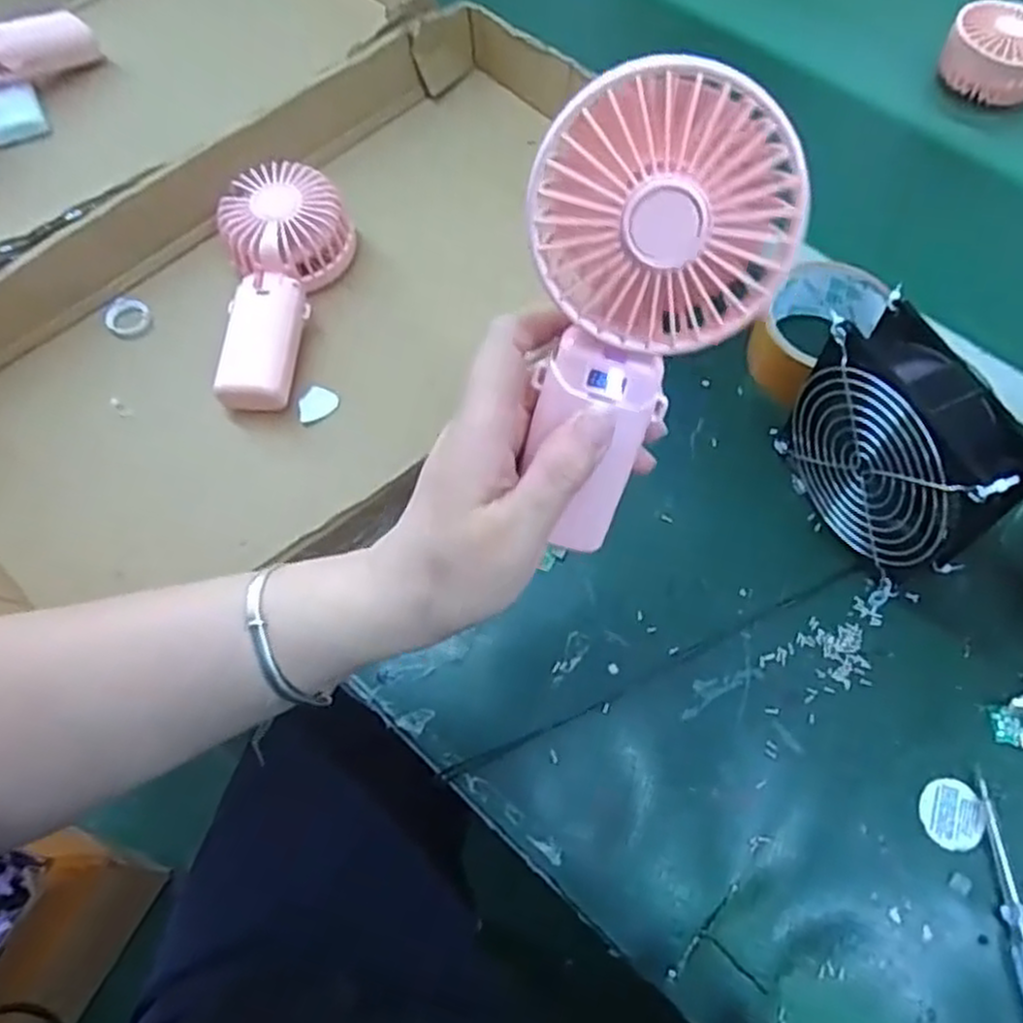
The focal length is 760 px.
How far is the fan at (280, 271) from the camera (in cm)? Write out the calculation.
Edge pixels: (286, 161), (281, 412)
Physical size ≈ 16.7 cm
Size in pixels = √((286 − 281)² + (412 − 161)²) = 251 px
Depth = focal length × physical size ÷ size in pixels = 760 × 16.7 ÷ 251 = 50.6 cm
